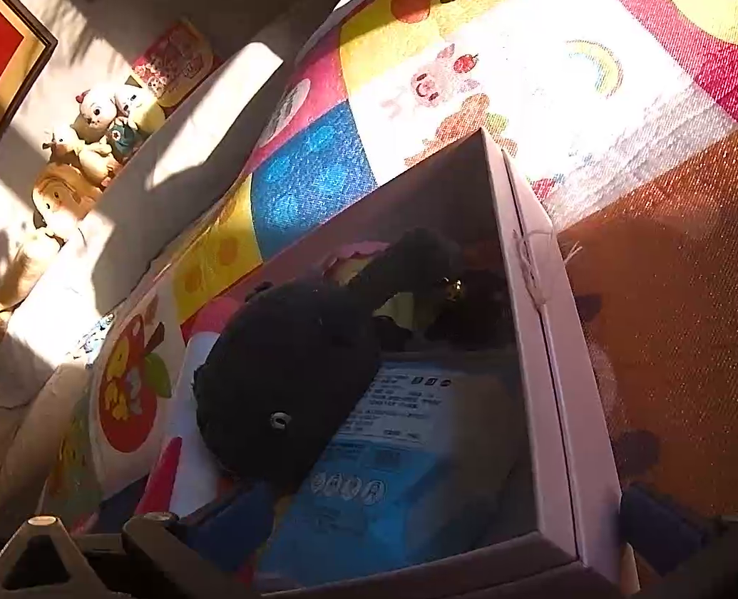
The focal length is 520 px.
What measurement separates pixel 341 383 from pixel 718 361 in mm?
138

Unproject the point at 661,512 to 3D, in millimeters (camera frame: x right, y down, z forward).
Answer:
(61, 44, 93)

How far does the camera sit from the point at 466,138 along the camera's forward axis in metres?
0.226

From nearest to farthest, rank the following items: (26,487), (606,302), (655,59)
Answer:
1. (606,302)
2. (655,59)
3. (26,487)

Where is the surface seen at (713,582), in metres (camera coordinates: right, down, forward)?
(0.048, 0.039, 0.055)

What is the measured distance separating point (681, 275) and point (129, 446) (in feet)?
1.469

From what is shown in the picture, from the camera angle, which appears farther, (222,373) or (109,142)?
(109,142)

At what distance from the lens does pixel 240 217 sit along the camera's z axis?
397 mm

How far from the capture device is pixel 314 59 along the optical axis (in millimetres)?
496

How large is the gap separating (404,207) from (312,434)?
11.6cm

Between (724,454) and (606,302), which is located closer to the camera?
(724,454)

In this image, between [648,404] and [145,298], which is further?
[145,298]

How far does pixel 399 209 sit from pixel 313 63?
303 millimetres

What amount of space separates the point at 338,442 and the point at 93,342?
5.146 feet

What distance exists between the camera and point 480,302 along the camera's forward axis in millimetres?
186

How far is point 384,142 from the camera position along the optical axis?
340 millimetres

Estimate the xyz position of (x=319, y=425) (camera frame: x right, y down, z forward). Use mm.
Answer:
(-19, 47, 196)

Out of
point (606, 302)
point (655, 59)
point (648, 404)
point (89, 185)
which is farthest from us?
point (89, 185)

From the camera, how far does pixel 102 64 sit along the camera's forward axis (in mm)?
1422

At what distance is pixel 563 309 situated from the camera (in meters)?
0.161

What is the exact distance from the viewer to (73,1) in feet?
4.246

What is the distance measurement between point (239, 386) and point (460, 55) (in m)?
0.260

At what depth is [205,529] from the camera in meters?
0.095
